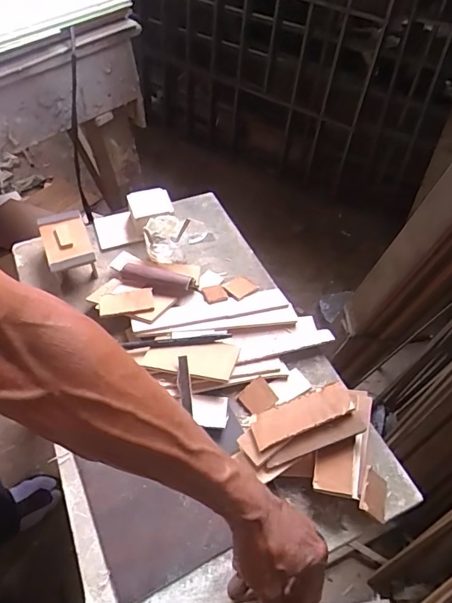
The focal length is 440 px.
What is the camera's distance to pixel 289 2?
1.39 meters

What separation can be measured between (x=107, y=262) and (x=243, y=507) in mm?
451

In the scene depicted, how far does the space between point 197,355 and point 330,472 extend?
0.20 m

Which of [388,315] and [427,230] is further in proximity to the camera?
[388,315]

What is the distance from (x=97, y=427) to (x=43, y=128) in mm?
786

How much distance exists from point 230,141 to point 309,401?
1.65m

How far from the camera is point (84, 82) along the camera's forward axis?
885mm

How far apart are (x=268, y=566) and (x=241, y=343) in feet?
0.88

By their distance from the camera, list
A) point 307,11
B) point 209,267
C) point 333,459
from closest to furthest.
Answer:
1. point 333,459
2. point 209,267
3. point 307,11

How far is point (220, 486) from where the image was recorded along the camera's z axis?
31.9 cm

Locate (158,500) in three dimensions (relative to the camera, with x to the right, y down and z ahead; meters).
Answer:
(-0.071, 0.209, 0.459)

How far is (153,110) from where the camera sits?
1980 mm

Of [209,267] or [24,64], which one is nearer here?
[209,267]

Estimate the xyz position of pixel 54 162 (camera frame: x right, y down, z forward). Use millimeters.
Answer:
(-696, -563, 1768)

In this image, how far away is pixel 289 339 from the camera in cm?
57.7

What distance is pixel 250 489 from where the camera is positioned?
13.30 inches

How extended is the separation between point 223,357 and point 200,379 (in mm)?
44

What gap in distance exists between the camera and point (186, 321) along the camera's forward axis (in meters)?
0.58

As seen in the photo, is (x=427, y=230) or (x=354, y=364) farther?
(x=354, y=364)

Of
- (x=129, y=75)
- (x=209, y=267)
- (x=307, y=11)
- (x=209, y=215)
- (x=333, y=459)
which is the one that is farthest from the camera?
(x=307, y=11)

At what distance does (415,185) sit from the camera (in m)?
1.58

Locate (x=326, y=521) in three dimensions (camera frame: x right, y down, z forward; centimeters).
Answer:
(10.4, 22.7, 45.0)

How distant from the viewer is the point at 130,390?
0.28 meters
